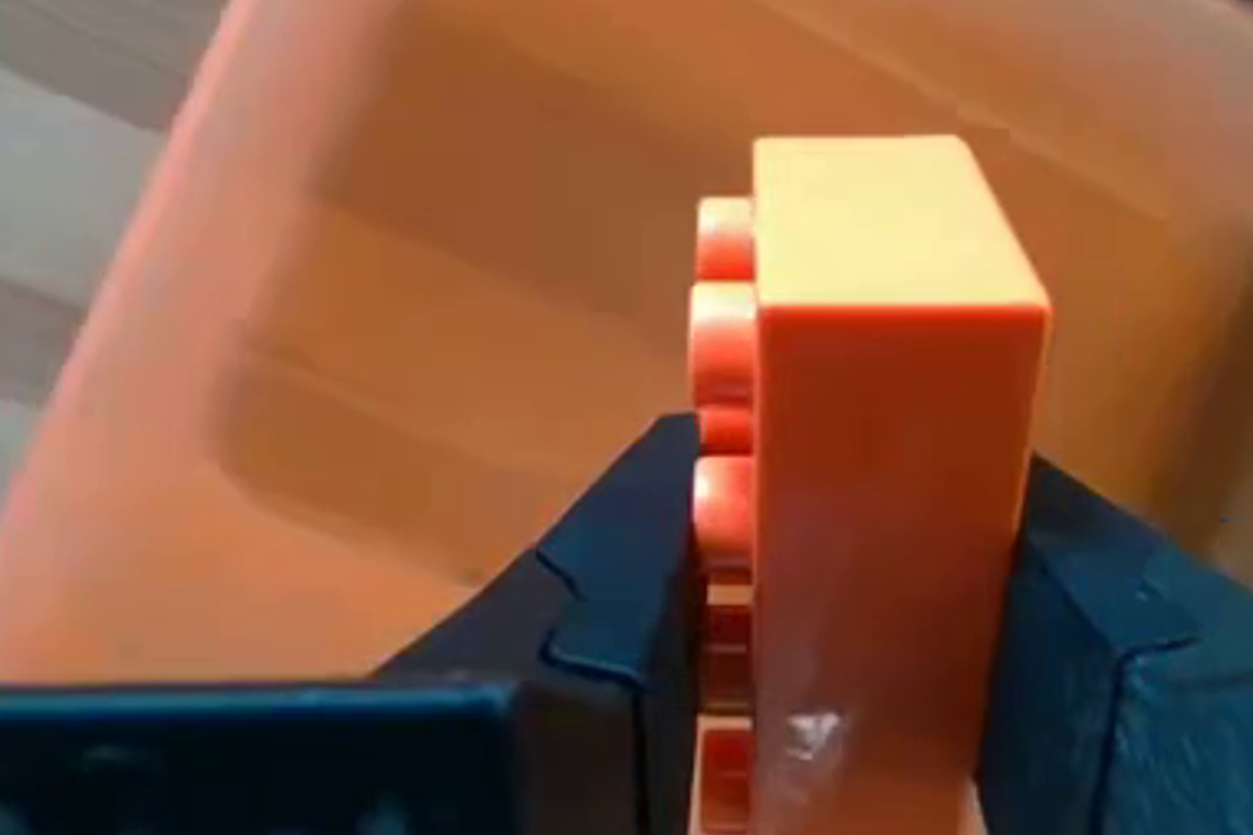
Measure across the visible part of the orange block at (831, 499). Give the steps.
True span ≈ 2.4 cm
Endpoints: (695, 499), (1024, 499)
Span in the image = 1024 - 695 = 329 px
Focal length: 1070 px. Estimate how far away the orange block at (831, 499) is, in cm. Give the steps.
Distance = focal length * true span / span in the image = 1070 * 2.4 / 329 = 7.8 cm
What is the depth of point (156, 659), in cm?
16.5
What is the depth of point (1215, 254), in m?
0.210
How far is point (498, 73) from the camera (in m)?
0.167
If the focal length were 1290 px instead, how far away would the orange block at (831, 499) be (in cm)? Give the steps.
Distance = focal length * true span / span in the image = 1290 * 2.4 / 329 = 9.4 cm
